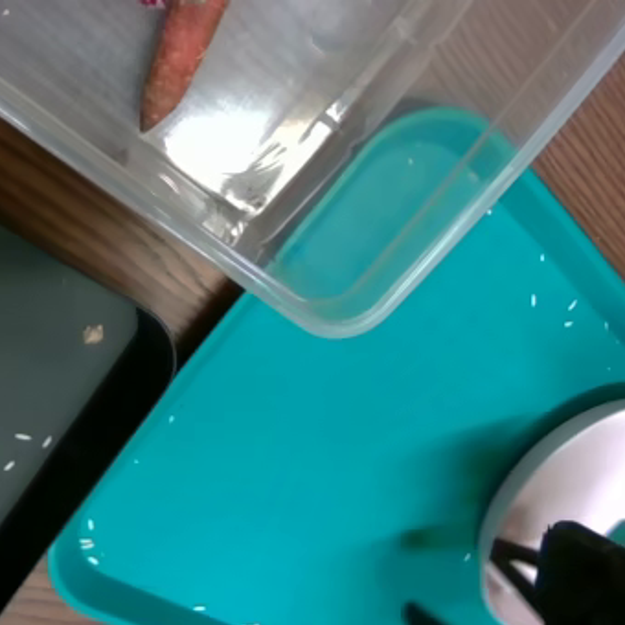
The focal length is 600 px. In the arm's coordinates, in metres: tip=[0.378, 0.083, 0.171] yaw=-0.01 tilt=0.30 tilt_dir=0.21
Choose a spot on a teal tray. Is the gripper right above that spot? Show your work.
Teal tray: pixel (320, 449)
Spot straight below the gripper: (133, 257)
Offset right in the picture ~ 0.091 m
Offset up in the picture ~ -0.111 m
Picture right, in the arm's axes = (cos(yaw), sin(yaw)) = (cos(-0.01), sin(-0.01)) = (1.000, -0.010)
Picture up, in the arm's axes = (-sin(yaw), cos(yaw)) = (0.010, 1.000)
Move = offset right * picture right + offset up * picture up = 0.091 * (1.000, -0.010) + (-0.111) * (0.010, 1.000) = (0.090, -0.112) m
Target = tip + move = (0.378, 0.083) + (0.090, -0.112) = (0.468, -0.029) m
Distance to move = sqrt(0.090**2 + (-0.112)**2) = 0.144 m
Lined up (within 0.02 m)? 0.144 >= 0.02, so no
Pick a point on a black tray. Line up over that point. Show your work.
Black tray: pixel (19, 377)
Spot straight below the gripper: (133, 257)
Offset right in the picture ~ -0.052 m
Offset up in the picture ~ -0.050 m
Picture right, in the arm's axes = (cos(yaw), sin(yaw)) = (cos(-0.01), sin(-0.01)) = (1.000, -0.010)
Picture up, in the arm's axes = (-sin(yaw), cos(yaw)) = (0.010, 1.000)
Move = offset right * picture right + offset up * picture up = -0.052 * (1.000, -0.010) + (-0.050) * (0.010, 1.000) = (-0.052, -0.049) m
Target = tip + move = (0.378, 0.083) + (-0.052, -0.049) = (0.326, 0.034) m
Distance to move = sqrt((-0.052)**2 + (-0.049)**2) = 0.071 m
Lined up to begin with (within 0.02 m)? 0.071 >= 0.02, so no
